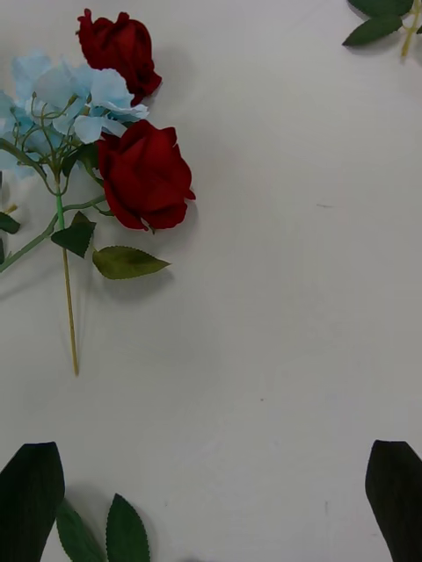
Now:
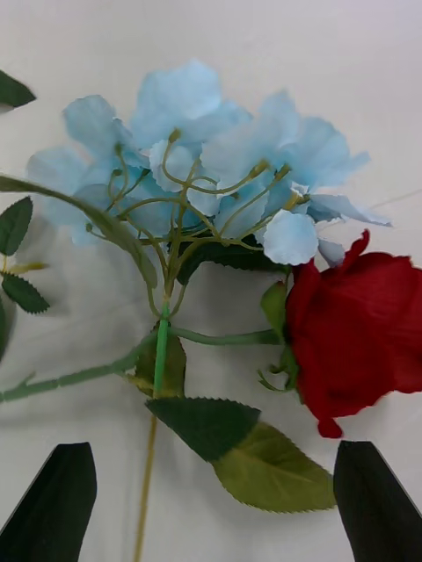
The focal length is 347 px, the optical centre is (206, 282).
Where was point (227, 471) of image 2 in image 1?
[107, 269]
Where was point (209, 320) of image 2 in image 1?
[106, 204]
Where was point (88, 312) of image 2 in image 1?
[43, 222]
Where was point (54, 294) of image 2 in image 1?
[24, 219]
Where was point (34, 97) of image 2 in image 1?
out of view
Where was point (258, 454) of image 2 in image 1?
[127, 260]
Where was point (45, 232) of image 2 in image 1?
[14, 187]
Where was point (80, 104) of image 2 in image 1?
out of view
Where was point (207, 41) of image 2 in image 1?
hidden
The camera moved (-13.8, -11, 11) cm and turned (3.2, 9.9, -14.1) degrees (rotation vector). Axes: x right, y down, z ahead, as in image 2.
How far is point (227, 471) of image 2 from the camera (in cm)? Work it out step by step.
In image 1: (107, 269)
Lens distortion: small
Without the rotation = (107, 269) rotated by (-3.2, -9.9, 14.1) degrees = (43, 255)
Disparity in y = 255 - 471 = -216 px
Pixels from centre = 255 - 282 = -27 px
Depth = (focal length * move down - pixels from centre * move ahead) / disparity = (347 * (-11) - (-27) * 11) / (-216) = (-3817 - (-297)) / (-216) = -3520 / (-216) = 16.3 cm
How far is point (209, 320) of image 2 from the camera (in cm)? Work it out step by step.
In image 1: (106, 204)
Lens distortion: small
Without the rotation = (106, 204) rotated by (-3.2, -9.9, 14.1) degrees = (61, 189)
Disparity in x = 61 - 209 = -148 px
Pixels from centre = 61 - 206 = -145 px
Depth = (focal length * move right - pixels from centre * move ahead) / disparity = (347 * (-13.8) - (-145) * 11) / (-148) = (-4788.6 - (-1595)) / (-148) = -3193.6 / (-148) = 21.6 cm
